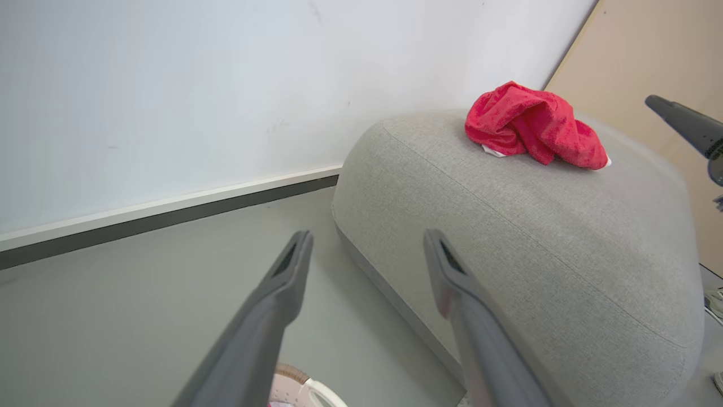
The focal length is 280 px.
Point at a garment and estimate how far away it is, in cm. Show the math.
Position in the image: (521, 122)
Edges: (468, 112), (596, 135)
Size in pixels = sqrt((596 - 468)**2 + (135 - 112)**2) = 130 px
True size ~ 19.2 cm
Distance = focal length * true size / size in pixels = 280 * 19.2 / 130 = 41.4 cm
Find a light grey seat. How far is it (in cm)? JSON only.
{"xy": [571, 236], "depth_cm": 32.9}
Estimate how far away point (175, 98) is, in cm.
45.1
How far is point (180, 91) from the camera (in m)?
0.45
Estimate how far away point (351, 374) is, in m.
0.47
